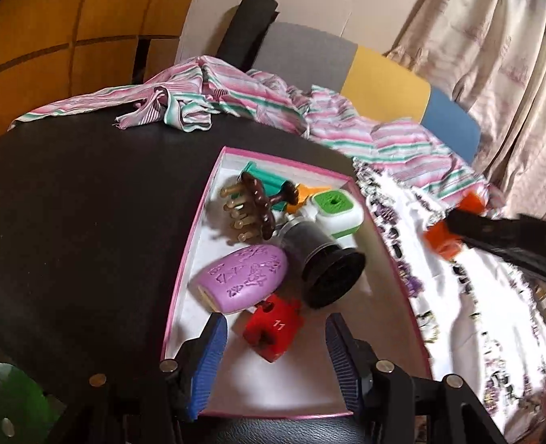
What's the depth to the tray located at 185,277? I need it in cm. Tell me briefly. 16.1 cm or so.
What's the depth to the black tabletop located at 80,233? I need it in cm. Tell me briefly. 18.0 cm or so.
What's the depth to the black spool located at 326,269? I need it in cm. Tell me briefly. 16.8 cm or so.
What's the depth to the white-and-green cube located at 336,213? I need it in cm. Tell me briefly. 23.3 cm or so.
What's the depth to the white floral cloth located at 483,293? I need it in cm. Tell me briefly. 30.8 cm or so.
What's the depth to the brown comb-like clip located at 249,209? I need it in cm. Tell me briefly. 20.0 cm or so.
Which is closest to the camera between the point at 170,128 and the point at 404,321? Tell me briefly. The nearer one is the point at 404,321.
